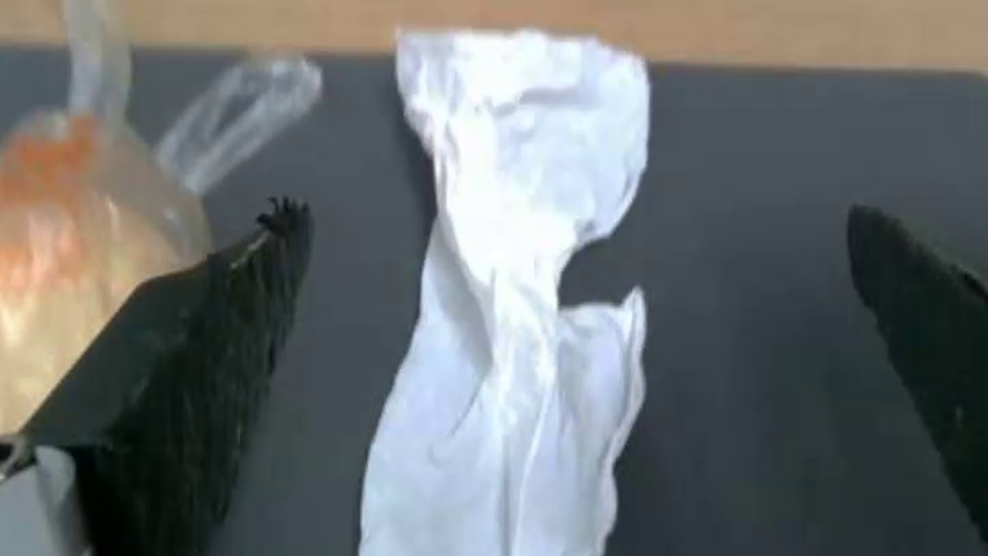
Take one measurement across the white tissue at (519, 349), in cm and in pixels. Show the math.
True span ≈ 6.4 cm
Endpoints: (412, 341), (640, 359)
Span in the image = √((640 − 412)² + (359 − 341)²) = 229 px
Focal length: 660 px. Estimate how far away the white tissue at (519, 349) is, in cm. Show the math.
Distance from the camera = focal length × true span ÷ span in the image = 660 × 6.4 ÷ 229 = 18.4 cm
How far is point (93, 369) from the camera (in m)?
0.08
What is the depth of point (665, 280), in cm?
21.5
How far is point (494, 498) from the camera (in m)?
0.16
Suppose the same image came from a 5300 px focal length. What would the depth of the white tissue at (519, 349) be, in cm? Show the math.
Distance from the camera = focal length × true span ÷ span in the image = 5300 × 6.4 ÷ 229 = 148.1 cm
